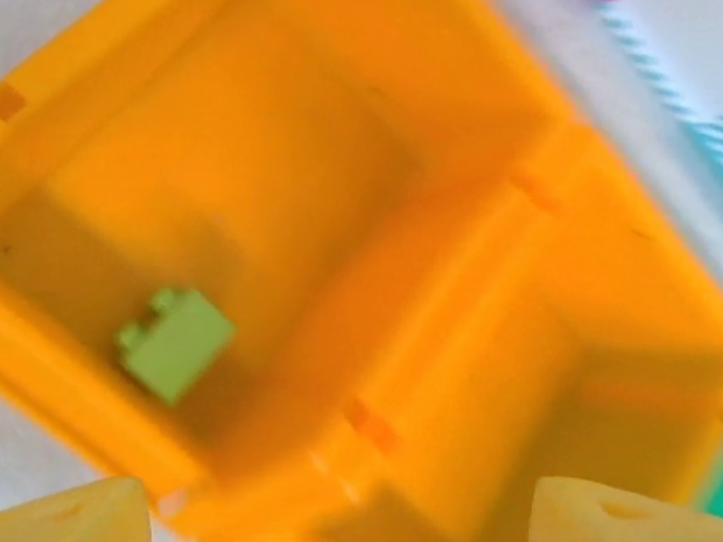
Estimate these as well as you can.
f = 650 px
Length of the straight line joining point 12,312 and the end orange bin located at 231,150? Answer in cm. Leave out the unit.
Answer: 10.0
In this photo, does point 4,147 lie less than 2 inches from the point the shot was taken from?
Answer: no
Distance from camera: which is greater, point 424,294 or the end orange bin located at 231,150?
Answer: end orange bin located at 231,150
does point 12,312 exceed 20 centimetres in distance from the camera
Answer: no
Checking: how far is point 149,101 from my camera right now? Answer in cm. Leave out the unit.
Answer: 22.3
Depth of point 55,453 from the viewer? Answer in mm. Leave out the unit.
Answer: 209
